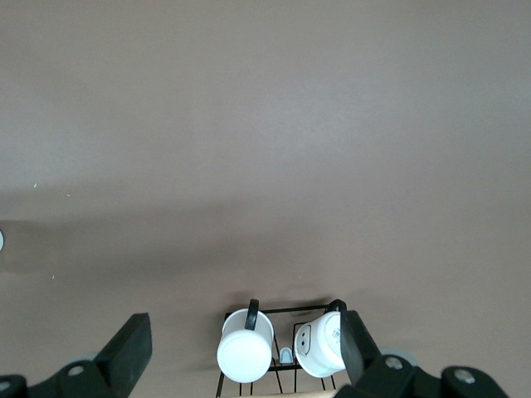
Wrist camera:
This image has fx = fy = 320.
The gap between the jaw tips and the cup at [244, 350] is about 0.37 meters.
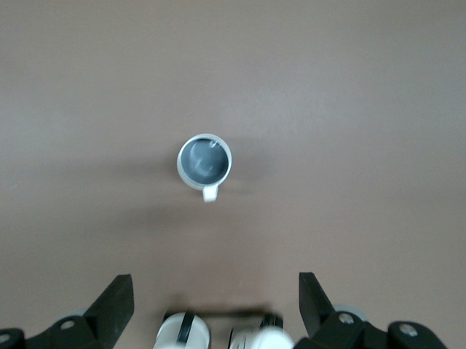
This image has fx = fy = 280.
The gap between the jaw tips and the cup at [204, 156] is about 0.36 meters.
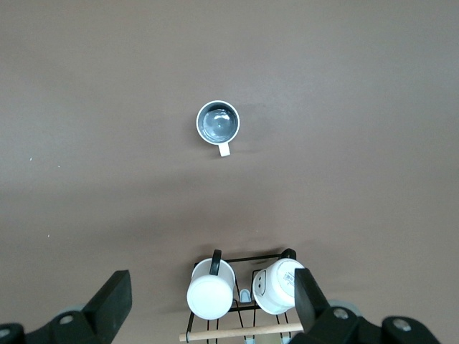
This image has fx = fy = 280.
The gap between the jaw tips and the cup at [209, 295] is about 0.38 meters.
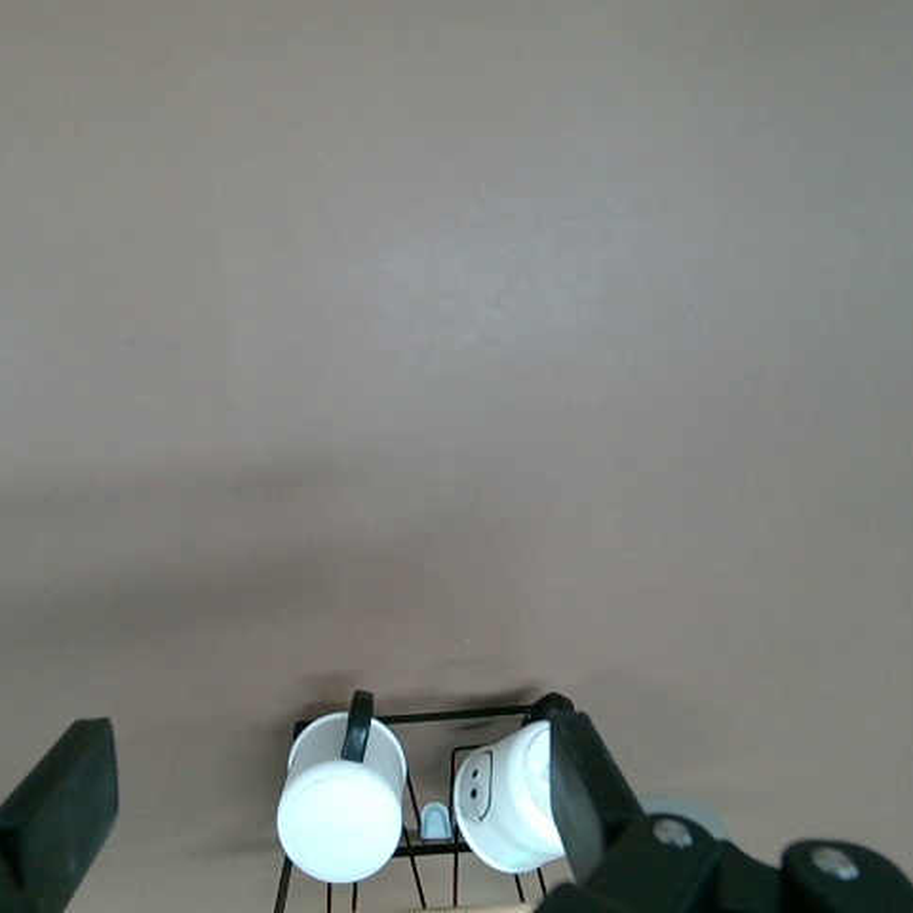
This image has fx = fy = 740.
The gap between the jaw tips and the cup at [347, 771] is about 0.37 meters.
